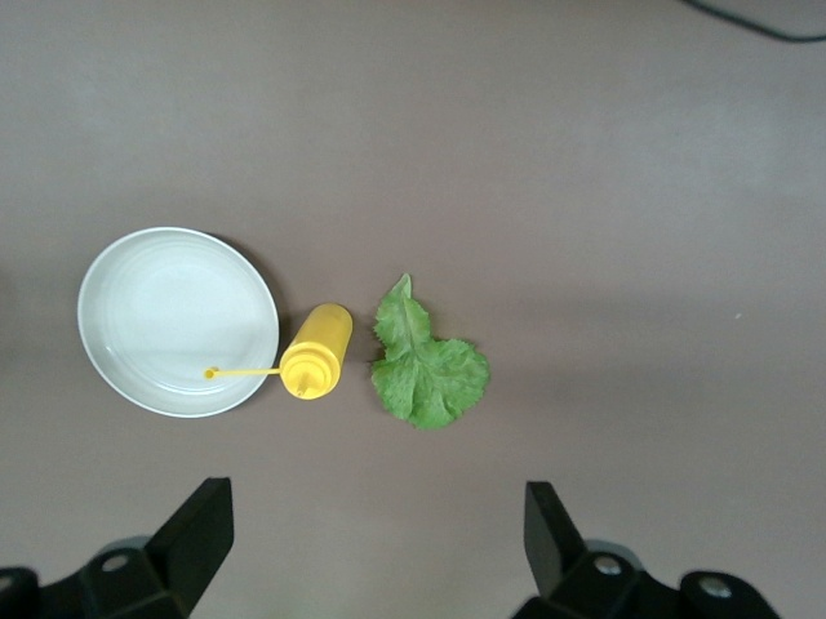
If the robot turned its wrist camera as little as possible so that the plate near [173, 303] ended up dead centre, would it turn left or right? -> left
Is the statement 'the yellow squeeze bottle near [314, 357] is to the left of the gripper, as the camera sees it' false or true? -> true
